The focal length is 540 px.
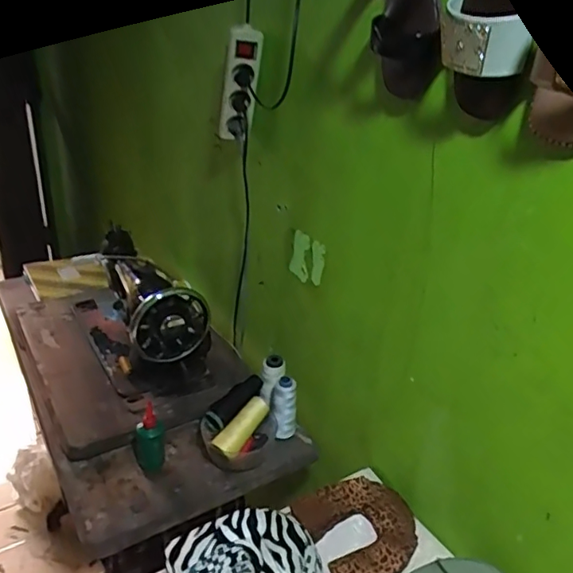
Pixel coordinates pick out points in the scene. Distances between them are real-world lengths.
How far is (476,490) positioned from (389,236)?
348 millimetres

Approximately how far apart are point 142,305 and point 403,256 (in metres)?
0.424

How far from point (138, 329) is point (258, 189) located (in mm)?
317

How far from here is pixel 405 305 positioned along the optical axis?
74.0 centimetres

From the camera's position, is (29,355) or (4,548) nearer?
(29,355)

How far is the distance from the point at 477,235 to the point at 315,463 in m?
0.510

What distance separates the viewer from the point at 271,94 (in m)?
0.873

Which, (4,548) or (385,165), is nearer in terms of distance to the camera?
(385,165)

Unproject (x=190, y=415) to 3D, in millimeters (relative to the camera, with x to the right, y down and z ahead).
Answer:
(-171, 229, 957)

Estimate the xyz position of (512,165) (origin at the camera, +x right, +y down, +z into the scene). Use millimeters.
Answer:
(226, -121, 538)

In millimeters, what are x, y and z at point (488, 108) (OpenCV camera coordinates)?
(202, -178, 540)

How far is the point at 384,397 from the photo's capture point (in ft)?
2.693

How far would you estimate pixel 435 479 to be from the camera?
2.435 ft

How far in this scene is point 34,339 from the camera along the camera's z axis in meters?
1.105

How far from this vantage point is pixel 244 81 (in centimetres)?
83.6

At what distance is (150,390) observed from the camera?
100.6 centimetres

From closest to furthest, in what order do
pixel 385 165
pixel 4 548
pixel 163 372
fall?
1. pixel 385 165
2. pixel 163 372
3. pixel 4 548

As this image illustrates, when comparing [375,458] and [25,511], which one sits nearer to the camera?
[375,458]

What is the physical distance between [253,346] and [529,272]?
67.7 cm

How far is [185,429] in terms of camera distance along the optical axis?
935 millimetres

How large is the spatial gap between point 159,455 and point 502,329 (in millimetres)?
548

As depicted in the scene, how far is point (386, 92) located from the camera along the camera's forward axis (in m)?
0.638

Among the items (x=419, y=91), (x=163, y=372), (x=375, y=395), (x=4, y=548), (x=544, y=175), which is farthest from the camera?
(x=4, y=548)
